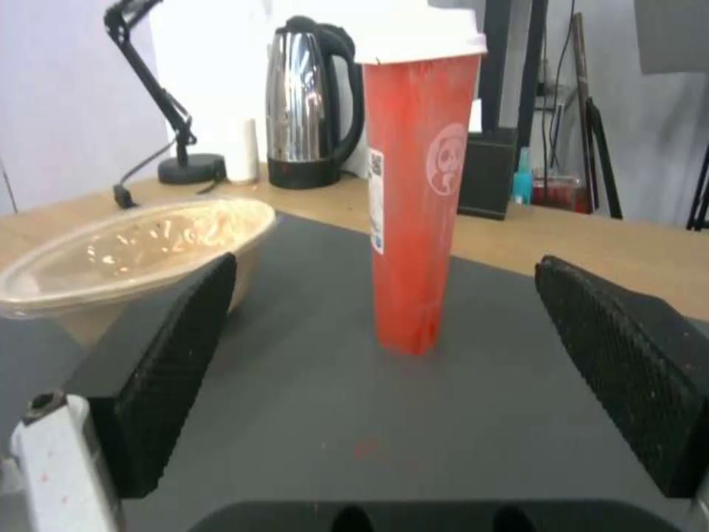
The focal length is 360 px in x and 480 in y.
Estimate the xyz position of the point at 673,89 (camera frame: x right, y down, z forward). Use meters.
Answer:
(2.028, -0.847, 2.271)

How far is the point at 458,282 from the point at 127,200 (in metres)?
0.568

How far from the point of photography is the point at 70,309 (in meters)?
0.233

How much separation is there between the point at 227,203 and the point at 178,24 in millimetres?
837

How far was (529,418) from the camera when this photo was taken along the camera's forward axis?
24.8cm

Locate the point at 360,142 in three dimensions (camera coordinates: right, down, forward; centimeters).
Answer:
(0.8, -19.9, 76.8)

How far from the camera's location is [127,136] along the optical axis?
1.070 meters

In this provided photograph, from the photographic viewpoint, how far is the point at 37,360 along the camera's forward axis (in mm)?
300

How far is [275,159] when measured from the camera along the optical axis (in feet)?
2.362

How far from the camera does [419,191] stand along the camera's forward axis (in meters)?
0.251

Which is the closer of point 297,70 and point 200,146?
point 297,70

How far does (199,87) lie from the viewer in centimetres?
102.1

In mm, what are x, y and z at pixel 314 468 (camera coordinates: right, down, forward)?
(-26, 93, 219)

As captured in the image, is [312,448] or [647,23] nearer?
[312,448]

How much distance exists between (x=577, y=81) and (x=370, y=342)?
2.497 metres

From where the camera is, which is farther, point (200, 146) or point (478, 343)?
point (200, 146)

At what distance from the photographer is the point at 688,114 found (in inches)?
89.54

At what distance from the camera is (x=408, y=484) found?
0.691 ft

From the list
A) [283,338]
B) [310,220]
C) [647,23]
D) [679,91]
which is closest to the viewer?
[283,338]

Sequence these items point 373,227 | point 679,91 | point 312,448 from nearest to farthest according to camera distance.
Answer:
point 312,448 < point 373,227 < point 679,91

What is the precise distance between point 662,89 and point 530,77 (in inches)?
75.18

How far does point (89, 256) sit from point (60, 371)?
0.075 meters

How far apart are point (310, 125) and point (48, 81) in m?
0.766
